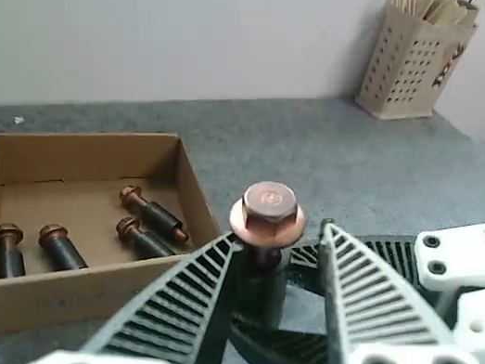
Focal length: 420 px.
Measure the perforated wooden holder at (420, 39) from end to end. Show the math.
True size ≈ 15.8 cm
Edge pixels: (398, 118), (429, 23)
Apparent size = sqrt((429 - 398)^2 + (118 - 23)^2) = 100 px
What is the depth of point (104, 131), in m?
0.462
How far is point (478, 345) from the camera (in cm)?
10.6
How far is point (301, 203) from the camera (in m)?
0.451
